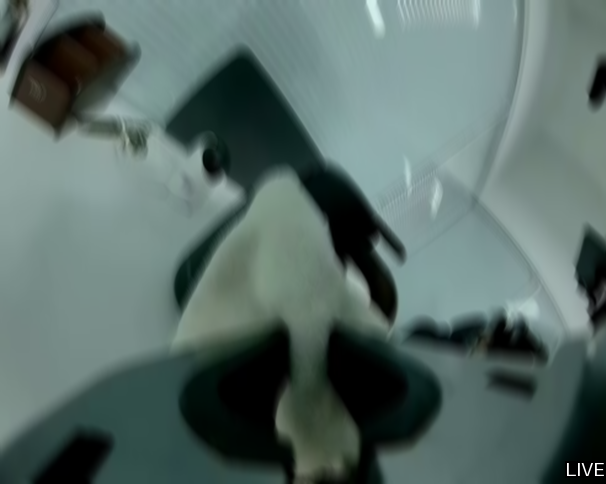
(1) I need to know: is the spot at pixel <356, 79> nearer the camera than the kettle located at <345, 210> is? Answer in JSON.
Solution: {"estimate": false}
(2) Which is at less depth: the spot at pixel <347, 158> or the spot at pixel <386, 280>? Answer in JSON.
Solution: {"estimate": "spot at pixel <386, 280>"}
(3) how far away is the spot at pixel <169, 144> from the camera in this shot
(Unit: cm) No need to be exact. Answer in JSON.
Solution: {"estimate_cm": 32}
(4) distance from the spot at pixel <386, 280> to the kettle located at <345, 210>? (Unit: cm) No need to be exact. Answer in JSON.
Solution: {"estimate_cm": 7}
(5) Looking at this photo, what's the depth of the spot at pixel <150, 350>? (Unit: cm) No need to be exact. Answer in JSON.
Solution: {"estimate_cm": 12}
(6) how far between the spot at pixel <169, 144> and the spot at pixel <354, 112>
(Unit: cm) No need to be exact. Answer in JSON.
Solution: {"estimate_cm": 50}
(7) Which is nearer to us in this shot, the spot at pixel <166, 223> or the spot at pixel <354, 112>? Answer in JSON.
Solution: {"estimate": "spot at pixel <166, 223>"}
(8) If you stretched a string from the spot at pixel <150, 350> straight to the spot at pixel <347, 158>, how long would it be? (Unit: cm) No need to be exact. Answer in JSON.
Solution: {"estimate_cm": 69}
